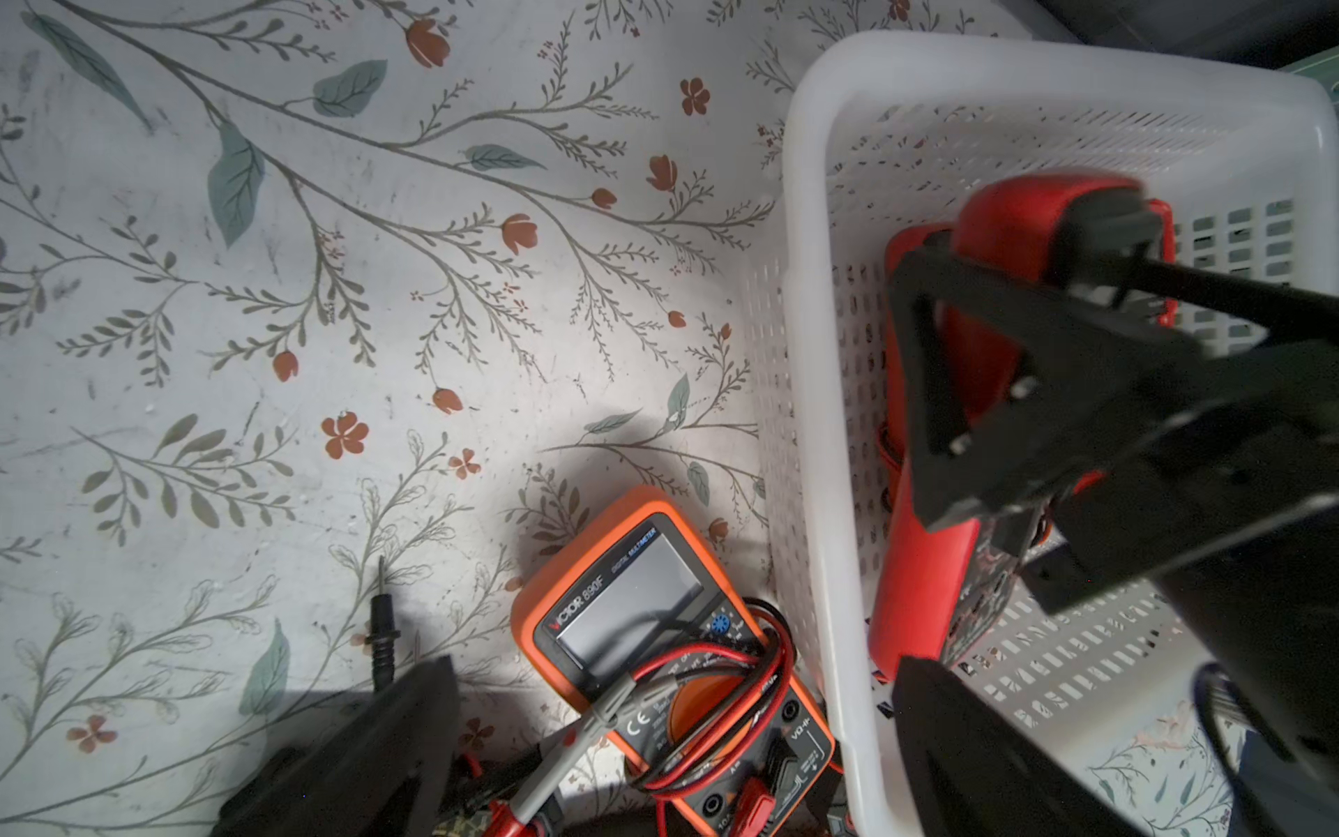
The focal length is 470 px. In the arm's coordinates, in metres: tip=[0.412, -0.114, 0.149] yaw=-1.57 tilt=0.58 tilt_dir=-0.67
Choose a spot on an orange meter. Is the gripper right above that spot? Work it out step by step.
Orange meter: at (638, 602)
Spot straight below the gripper: (579, 550)
Gap right in the picture ≈ 0.023 m
Gap up in the picture ≈ -0.023 m
Picture right, in the arm's axes = (cos(yaw), sin(yaw)) = (cos(-1.57), sin(-1.57)) = (0.001, -1.000)
Picture up, in the arm's axes = (-sin(yaw), cos(yaw)) = (1.000, 0.001)
Move = gap right · picture right + gap up · picture up = 0.023 · (0.001, -1.000) + (-0.023) · (1.000, 0.001) = (-0.023, -0.023) m
New position = tip + move = (0.412, -0.114) + (-0.023, -0.023) = (0.389, -0.137) m
Distance to move = √((-0.023)² + (-0.023)²) = 0.033 m
Lined up (within 0.02 m)? 0.033 ≥ 0.02, so no
